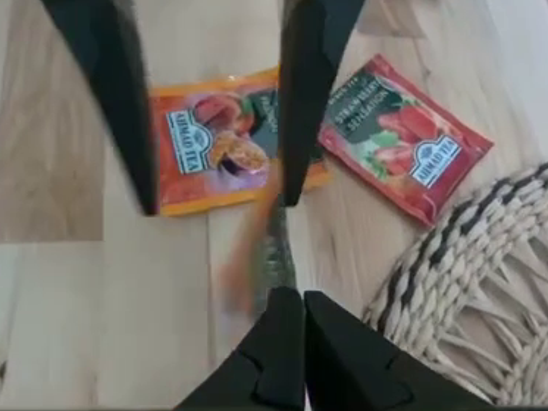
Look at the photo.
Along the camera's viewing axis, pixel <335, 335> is 0.081 m out.
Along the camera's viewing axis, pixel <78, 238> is 0.189 m out.
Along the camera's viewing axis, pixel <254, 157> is 0.217 m out.
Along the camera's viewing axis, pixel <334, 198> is 0.219 m out.
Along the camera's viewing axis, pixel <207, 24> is 0.248 m out.
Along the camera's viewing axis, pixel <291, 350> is 0.074 m out.
